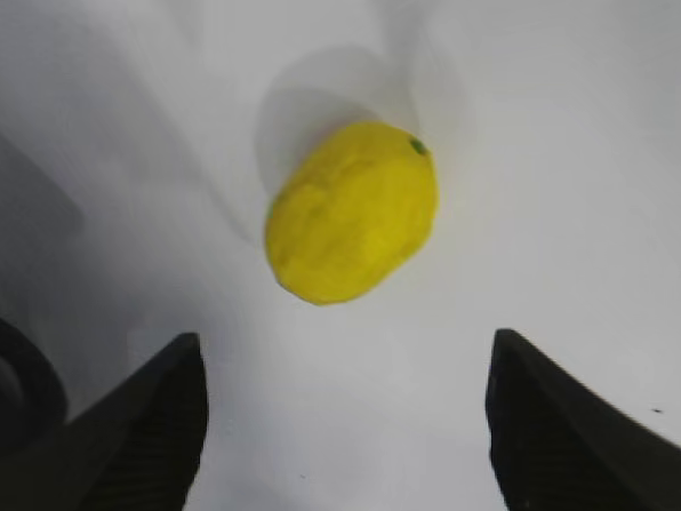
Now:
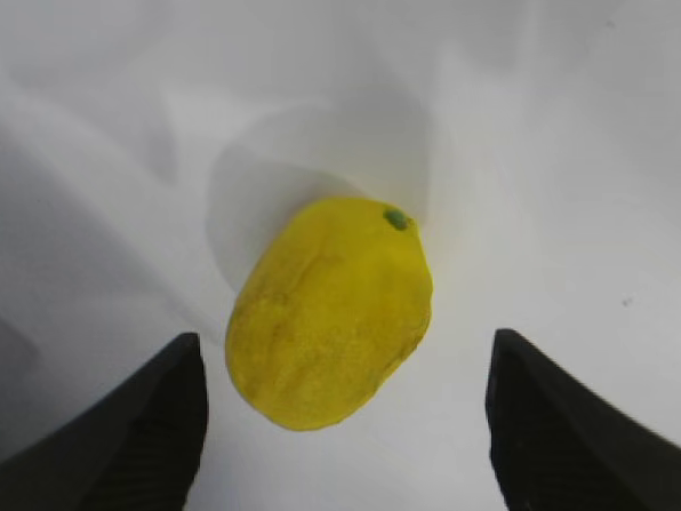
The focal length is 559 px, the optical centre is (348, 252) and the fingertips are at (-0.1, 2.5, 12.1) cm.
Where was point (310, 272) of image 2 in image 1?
[348, 169]
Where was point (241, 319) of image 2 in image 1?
[283, 203]
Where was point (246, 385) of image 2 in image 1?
[279, 255]
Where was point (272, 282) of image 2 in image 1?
[315, 174]
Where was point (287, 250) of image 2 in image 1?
[329, 153]
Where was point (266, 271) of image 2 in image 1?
[311, 166]
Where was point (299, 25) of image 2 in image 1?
out of view
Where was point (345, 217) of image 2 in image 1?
[379, 135]
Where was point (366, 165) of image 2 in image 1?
[396, 103]
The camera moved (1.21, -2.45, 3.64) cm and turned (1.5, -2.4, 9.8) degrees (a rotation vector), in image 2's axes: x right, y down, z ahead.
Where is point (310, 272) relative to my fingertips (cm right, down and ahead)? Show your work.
Same point in image 1: (348, 169)
Lens distortion: small
Without the rotation = (348, 169) rotated by (-1.5, 2.4, -9.8) degrees = (358, 183)
Shift in y = 183 - 272 = -89 px
Pixels from centre = 183 - 252 = -69 px
Depth = (focal length · move down - pixels from centre · move ahead) / shift = (559 · (-2.45) - (-69) · 3.64) / (-89) = (-1369.55 - (-251.16)) / (-89) = -1118.39 / (-89) = 12.6 cm
Right of the camera = (x - centre x) · depth / focal length = (310 - 348) · 12.6 / 559 = -0.9 cm
Down from the camera = (y - centre y) · depth / focal length = (272 - 252) · 12.6 / 559 = 0.5 cm
Offset = (right, down, depth) - fingertips = (-0.9, 0.5, 12.6) - (-0.1, 2.5, 12.1) = (-0.8, -2.0, 0.5) cm
If I closed now, would that point be between the fingertips? maybe
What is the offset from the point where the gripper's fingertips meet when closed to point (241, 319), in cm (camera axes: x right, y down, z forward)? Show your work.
Same point in image 1: (283, 203)
Lens distortion: small
Without the rotation = (283, 203) rotated by (-1.5, 2.4, -9.8) degrees = (301, 228)
Shift in y = 228 - 319 = -91 px
Pixels from centre = 228 - 252 = -24 px
Depth = (focal length · move down - pixels from centre · move ahead) / shift = (559 · (-2.45) - (-24) · 3.64) / (-91) = (-1369.55 - (-87.36)) / (-91) = -1282.19 / (-91) = 14.1 cm
Right of the camera = (x - centre x) · depth / focal length = (241 - 348) · 14.1 / 559 = -2.7 cm
Down from the camera = (y - centre y) · depth / focal length = (319 - 252) · 14.1 / 559 = 1.7 cm
Offset = (right, down, depth) - fingertips = (-2.7, 1.7, 14.1) - (-0.1, 2.5, 12.1) = (-2.6, -0.8, 2.0) cm
If I closed now, would that point be between the fingertips? no
